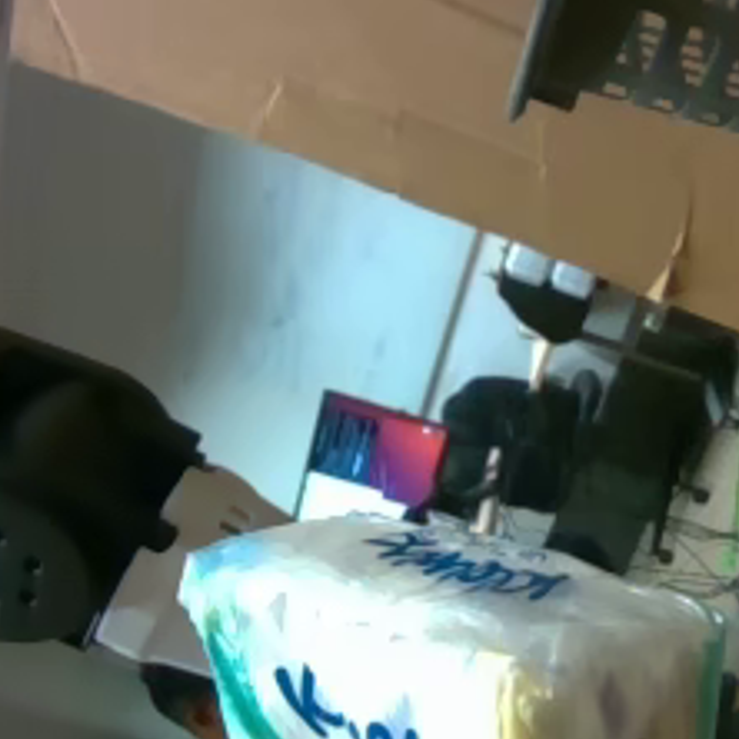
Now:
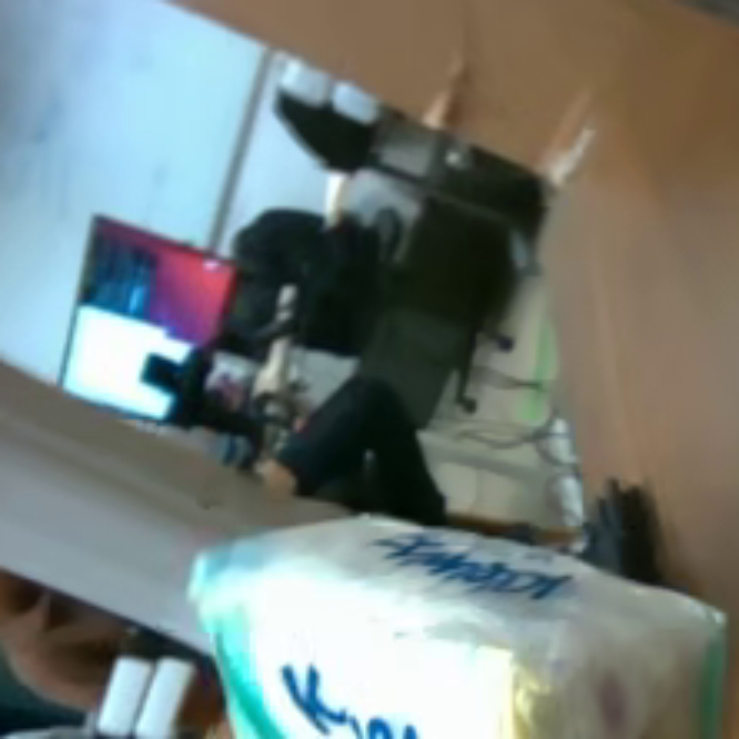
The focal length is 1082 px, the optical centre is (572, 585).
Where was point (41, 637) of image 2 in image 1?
out of view
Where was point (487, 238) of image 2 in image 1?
[682, 396]
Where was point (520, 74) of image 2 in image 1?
[737, 249]
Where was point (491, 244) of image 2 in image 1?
[686, 402]
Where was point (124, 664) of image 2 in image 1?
out of view
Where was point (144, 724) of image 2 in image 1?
out of view
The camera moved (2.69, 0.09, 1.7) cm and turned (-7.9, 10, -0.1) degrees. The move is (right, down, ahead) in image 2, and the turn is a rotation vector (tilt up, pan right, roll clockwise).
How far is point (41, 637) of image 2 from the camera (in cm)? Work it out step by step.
Same point in image 1: out of view, so can't triangulate
Estimated depth ~ 207.5 cm
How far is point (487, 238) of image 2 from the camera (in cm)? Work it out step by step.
Same point in image 1: (682, 396)
Lens distortion: small
Without the rotation = (682, 396) rotated by (7.9, -10, 0.1) degrees = (493, 238)
Disparity in x = 493 - 487 = 6 px, too small to triangulate
Estimated depth ~ 422.3 cm
